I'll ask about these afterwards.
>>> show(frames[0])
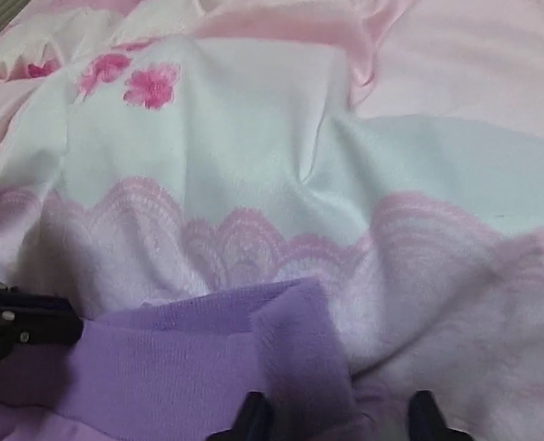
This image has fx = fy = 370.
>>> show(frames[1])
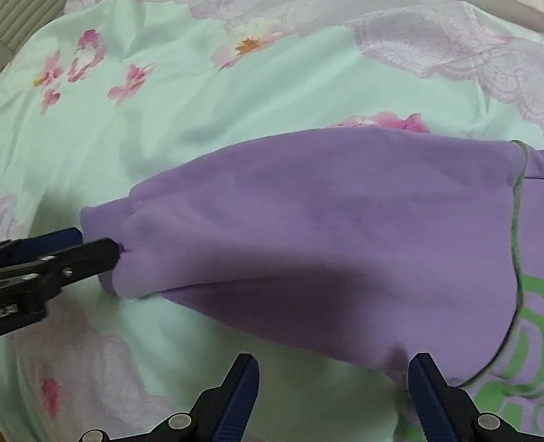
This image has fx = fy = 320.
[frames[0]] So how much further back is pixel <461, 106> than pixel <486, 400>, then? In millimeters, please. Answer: 50 mm
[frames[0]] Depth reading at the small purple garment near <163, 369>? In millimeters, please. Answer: 158 mm
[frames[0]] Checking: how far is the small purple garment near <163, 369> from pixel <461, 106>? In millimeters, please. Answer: 201 mm
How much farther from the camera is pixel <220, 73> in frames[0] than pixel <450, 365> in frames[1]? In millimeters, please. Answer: 69 mm
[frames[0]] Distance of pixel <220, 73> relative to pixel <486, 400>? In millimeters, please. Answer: 204 mm
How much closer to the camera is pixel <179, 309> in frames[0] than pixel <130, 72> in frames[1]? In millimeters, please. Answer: 109 mm
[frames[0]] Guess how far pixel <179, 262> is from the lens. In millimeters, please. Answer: 173 mm
